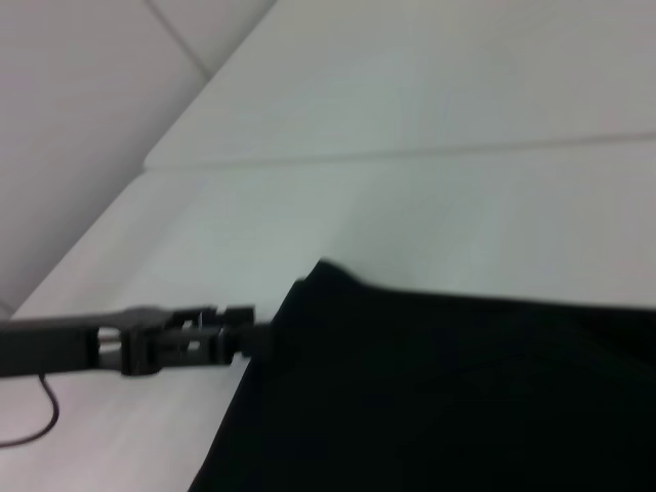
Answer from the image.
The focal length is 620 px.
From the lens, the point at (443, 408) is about 11.5 inches away.
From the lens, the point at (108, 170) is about 31.3 inches away.
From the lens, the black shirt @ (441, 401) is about 11.6 inches away.
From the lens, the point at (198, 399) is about 15.9 inches away.
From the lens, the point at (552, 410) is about 10.4 inches away.
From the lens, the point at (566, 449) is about 9.8 inches away.
